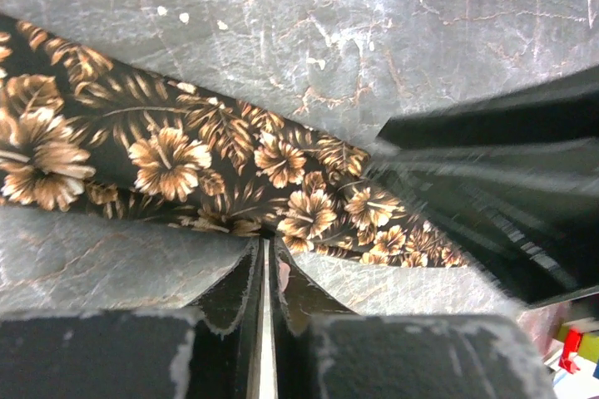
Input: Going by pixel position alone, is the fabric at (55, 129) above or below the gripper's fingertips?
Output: above
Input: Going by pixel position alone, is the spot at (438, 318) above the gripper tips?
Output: no
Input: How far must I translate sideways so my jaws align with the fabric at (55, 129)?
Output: 2.1 inches to the left
